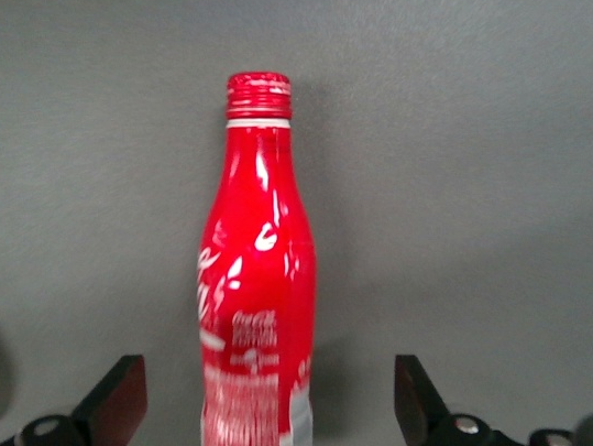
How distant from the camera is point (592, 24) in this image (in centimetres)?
20.3

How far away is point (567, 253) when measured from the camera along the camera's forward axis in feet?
0.706

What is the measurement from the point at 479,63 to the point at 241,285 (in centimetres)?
15.5

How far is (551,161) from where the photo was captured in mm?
210

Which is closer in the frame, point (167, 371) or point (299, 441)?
point (299, 441)

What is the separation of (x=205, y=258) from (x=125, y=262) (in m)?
0.066

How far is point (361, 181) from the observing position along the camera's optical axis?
0.684 feet

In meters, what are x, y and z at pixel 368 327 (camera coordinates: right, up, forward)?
(0.036, -0.053, 0.217)

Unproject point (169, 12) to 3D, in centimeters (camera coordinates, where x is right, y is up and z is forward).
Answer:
(-6.0, 10.0, 19.8)

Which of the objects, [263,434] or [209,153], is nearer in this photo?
[263,434]

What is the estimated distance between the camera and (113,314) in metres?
0.214

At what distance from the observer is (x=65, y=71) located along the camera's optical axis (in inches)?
7.89

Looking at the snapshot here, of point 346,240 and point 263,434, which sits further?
point 346,240

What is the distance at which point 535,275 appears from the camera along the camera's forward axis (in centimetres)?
21.6

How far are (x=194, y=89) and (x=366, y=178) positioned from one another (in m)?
0.094

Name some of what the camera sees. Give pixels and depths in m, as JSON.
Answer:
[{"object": "bottle", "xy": [257, 306], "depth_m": 0.159}]

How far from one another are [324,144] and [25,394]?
20.0 centimetres

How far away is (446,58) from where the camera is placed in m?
0.203
